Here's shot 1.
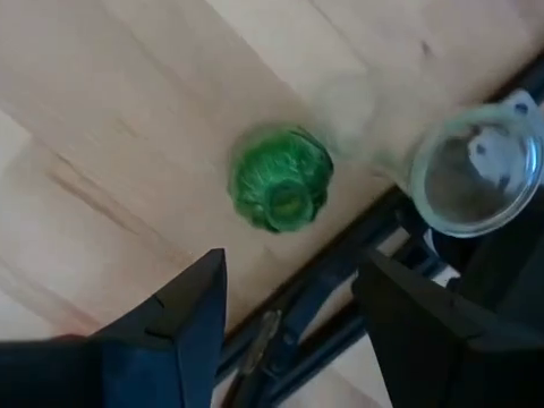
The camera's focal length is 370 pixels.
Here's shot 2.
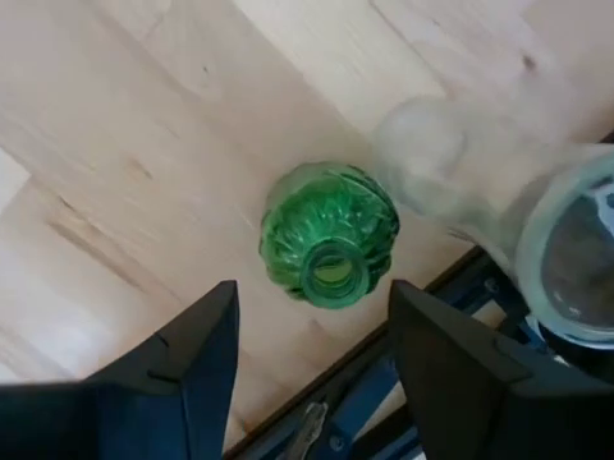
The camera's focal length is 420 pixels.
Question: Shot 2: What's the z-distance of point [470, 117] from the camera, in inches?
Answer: I'd estimate 8.4 inches.

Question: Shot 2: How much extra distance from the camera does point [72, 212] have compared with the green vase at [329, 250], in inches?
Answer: 2.5 inches more distance.

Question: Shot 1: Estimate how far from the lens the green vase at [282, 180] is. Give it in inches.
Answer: Roughly 7.9 inches.

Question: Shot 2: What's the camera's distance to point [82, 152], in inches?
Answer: Roughly 8.6 inches.

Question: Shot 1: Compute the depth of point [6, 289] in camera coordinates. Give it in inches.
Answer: It's roughly 11.0 inches from the lens.

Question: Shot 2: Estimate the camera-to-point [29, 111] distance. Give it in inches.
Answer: Its depth is about 8.3 inches.

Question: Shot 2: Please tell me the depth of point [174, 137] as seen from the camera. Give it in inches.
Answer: About 8.5 inches.

